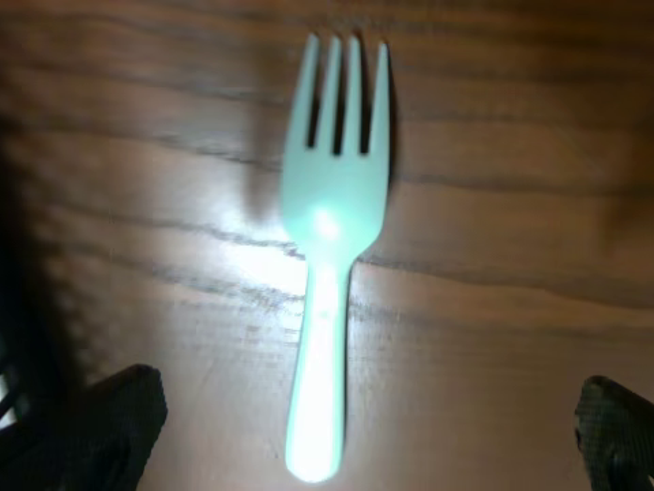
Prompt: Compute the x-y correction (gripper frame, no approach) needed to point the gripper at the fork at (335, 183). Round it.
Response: It's 1cm to the left and 4cm up in the gripper's frame.

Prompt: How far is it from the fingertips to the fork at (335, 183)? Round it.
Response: Distance is 5cm.

